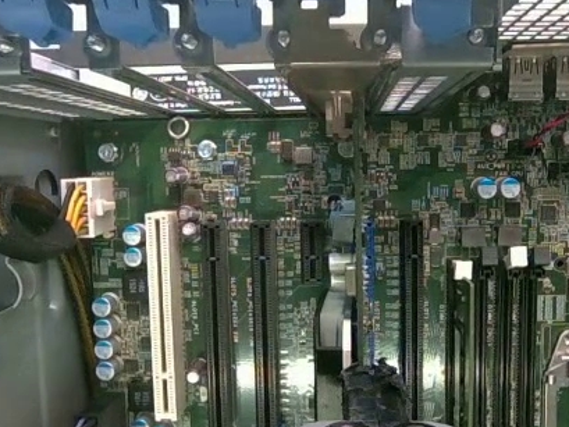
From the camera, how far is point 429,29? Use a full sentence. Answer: From the viewpoint of this photo, point 429,29 is 107 millimeters away.
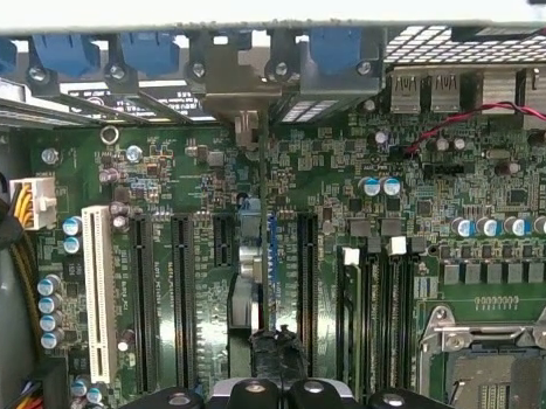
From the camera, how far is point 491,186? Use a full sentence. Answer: From the viewpoint of this photo, point 491,186 is 230 millimeters away.
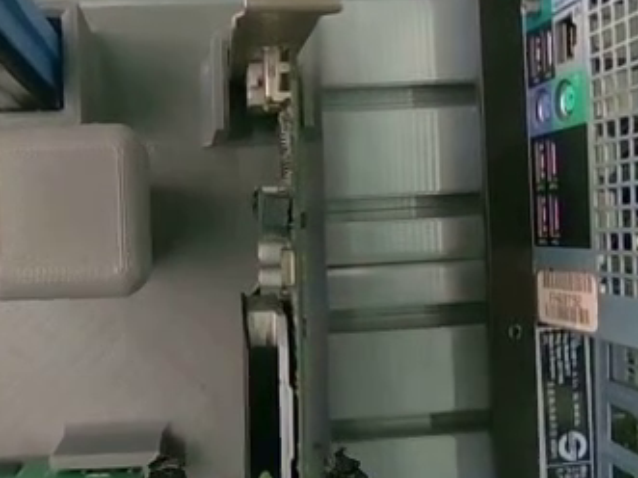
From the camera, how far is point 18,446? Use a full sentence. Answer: From the viewpoint of this photo, point 18,446 is 252 millimeters away.
